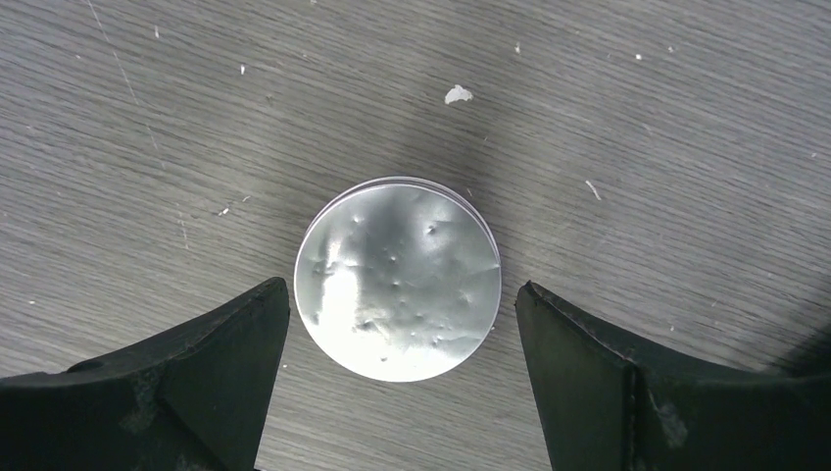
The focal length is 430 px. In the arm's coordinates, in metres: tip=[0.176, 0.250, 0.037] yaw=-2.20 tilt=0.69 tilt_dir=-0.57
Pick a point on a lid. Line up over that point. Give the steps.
Lid: pixel (392, 245)
Going straight down, the gripper lands at: (404, 278)
Offset right in the picture ≈ -0.005 m
Offset up in the picture ≈ 0.012 m
Picture right, in the arm's axes = (cos(yaw), sin(yaw)) = (cos(-2.20), sin(-2.20)) = (-0.589, -0.808)
Picture up, in the arm's axes = (-sin(yaw), cos(yaw)) = (0.808, -0.589)
Move = offset right · picture right + offset up · picture up = -0.005 · (-0.589, -0.808) + 0.012 · (0.808, -0.589) = (0.013, -0.003) m
New position = tip + move = (0.176, 0.250) + (0.013, -0.003) = (0.189, 0.247) m
Distance to move = √(0.013² + (-0.003)²) = 0.013 m
Lined up before moving (within 0.02 m)? 0.013 < 0.02, so yes
